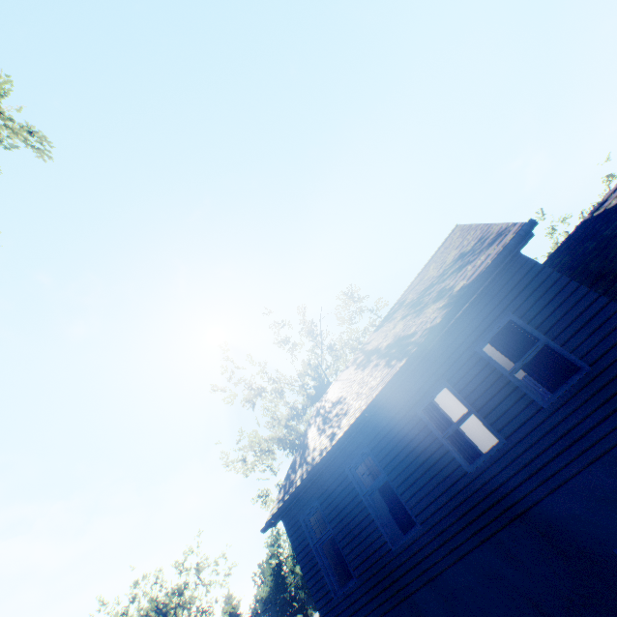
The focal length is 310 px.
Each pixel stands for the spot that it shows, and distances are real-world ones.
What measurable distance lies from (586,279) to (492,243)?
304 cm

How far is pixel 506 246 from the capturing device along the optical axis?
623 cm

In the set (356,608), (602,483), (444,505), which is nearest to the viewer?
(602,483)

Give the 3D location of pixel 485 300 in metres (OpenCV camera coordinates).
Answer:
(3.88, -0.17, 6.74)

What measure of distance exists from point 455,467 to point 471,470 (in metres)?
0.33

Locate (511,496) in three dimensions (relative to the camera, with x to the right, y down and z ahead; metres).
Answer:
(3.84, 3.57, 5.84)

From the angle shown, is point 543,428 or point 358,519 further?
point 358,519

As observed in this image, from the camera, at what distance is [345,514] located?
833 cm

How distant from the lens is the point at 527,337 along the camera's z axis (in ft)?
21.0

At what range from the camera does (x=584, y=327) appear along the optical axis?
551 centimetres

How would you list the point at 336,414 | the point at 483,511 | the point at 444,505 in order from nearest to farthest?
1. the point at 483,511
2. the point at 444,505
3. the point at 336,414

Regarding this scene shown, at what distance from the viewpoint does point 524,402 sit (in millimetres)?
5944

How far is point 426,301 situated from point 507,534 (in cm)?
574

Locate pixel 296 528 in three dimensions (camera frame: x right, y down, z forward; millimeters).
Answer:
(-353, 6753, 9478)

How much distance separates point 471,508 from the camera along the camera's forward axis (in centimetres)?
627

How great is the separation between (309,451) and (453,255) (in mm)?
8184

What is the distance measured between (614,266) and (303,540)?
36.1ft

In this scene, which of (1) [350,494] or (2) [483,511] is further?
(1) [350,494]

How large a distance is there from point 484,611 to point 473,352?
4868 mm

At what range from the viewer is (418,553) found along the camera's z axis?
6853mm

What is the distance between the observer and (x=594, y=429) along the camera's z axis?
5196 mm

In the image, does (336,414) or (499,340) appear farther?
(336,414)

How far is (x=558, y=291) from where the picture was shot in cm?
586
